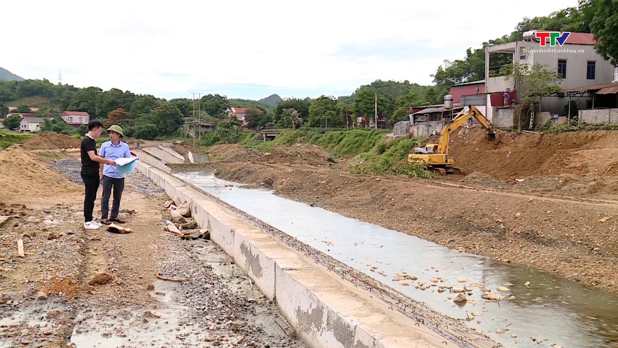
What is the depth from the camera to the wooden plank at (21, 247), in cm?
580.3
